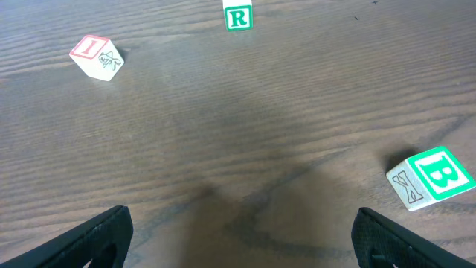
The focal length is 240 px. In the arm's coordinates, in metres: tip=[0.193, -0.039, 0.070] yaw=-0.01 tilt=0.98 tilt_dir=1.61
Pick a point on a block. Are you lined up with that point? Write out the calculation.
Block: pixel (430, 178)
Going straight down, the gripper lands at: (246, 242)
Gap right in the picture ≈ 0.115 m
Gap up in the picture ≈ 0.033 m
Picture right, in the arm's axes = (cos(yaw), sin(yaw)) = (cos(-0.01), sin(-0.01)) = (1.000, -0.010)
Picture up, in the arm's axes = (-sin(yaw), cos(yaw)) = (0.010, 1.000)
Move = gap right × picture right + gap up × picture up = 0.115 × (1.000, -0.010) + 0.033 × (0.010, 1.000) = (0.115, 0.032) m
Target = tip + move = (0.193, -0.039) + (0.115, 0.032) = (0.308, -0.007) m
Distance to move = √(0.115² + 0.032²) = 0.119 m
Lined up (within 0.02 m)? 0.119 ≥ 0.02, so no
